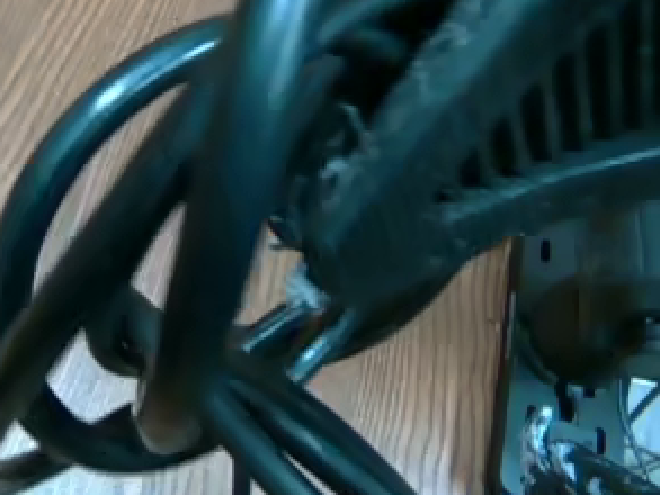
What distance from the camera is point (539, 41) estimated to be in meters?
0.081

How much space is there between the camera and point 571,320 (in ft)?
1.410

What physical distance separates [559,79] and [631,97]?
1.5cm

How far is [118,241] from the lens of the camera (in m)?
0.072

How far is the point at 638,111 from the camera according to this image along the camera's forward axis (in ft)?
0.332

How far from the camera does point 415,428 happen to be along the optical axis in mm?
464

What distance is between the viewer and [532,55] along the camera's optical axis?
8.1 centimetres

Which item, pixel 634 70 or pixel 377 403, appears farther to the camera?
pixel 377 403

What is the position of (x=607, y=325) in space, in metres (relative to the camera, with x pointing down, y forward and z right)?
(0.035, 0.367, 0.123)

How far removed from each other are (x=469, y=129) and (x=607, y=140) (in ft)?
0.086

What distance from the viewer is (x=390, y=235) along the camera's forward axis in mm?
88

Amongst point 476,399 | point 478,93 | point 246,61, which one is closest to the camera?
point 246,61

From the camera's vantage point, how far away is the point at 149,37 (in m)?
0.525

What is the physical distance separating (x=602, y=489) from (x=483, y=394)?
405 mm

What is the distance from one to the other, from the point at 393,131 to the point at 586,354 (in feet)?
1.093

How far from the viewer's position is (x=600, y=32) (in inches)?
3.45

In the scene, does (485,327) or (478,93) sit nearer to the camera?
(478,93)

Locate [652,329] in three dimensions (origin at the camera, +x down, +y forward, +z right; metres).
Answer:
(0.035, 0.355, 0.137)

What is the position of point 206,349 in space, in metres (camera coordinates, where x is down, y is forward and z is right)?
(0.010, 0.070, -0.012)

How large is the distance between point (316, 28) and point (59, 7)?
1.708 ft

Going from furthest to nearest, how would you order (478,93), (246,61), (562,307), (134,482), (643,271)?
(562,307)
(134,482)
(643,271)
(478,93)
(246,61)

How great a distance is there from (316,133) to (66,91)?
454 millimetres

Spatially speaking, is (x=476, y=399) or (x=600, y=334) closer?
(x=600, y=334)
